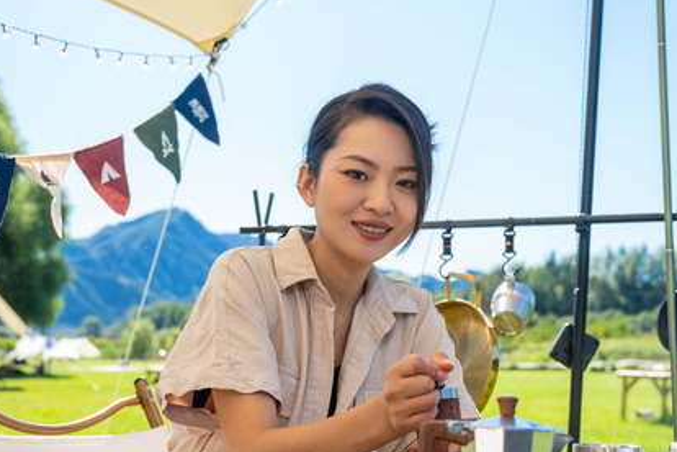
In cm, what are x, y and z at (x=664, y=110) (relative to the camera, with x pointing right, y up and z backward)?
(78, 27, -194)

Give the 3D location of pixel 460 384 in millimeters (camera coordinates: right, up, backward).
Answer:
(212, -276, -1368)

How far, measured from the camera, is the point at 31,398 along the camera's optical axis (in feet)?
36.9

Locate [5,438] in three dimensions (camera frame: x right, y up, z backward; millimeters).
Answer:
(-722, -459, -1648)

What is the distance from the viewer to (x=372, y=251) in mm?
1290

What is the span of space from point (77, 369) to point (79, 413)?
36.3 ft

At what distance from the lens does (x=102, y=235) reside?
4578 cm

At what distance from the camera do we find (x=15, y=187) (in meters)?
17.9

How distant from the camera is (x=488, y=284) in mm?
7020

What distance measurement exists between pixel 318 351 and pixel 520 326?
1.12 meters

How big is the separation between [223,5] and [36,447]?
1.57 metres

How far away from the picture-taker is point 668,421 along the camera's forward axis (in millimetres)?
8629

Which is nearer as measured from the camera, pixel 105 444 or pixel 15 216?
pixel 105 444

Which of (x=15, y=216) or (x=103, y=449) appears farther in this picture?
(x=15, y=216)

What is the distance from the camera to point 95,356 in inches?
686

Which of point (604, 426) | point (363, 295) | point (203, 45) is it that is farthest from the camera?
point (604, 426)

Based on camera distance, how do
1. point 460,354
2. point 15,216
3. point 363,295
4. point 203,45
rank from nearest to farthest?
point 363,295
point 460,354
point 203,45
point 15,216

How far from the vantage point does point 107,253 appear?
134 ft

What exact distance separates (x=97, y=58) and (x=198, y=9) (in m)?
0.73

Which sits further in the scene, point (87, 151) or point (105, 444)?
point (87, 151)

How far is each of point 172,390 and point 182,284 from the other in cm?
3233

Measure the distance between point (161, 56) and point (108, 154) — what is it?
499 millimetres

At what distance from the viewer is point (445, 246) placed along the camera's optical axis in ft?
7.64
